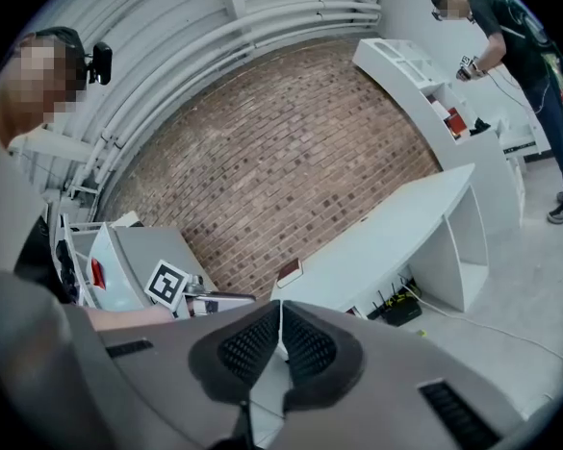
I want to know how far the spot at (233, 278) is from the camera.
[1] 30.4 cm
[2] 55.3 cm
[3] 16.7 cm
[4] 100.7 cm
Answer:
4
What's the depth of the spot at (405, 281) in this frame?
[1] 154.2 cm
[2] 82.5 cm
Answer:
2
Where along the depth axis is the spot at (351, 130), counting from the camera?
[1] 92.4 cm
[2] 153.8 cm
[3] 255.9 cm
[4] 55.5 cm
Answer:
1
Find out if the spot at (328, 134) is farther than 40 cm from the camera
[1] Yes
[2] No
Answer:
1
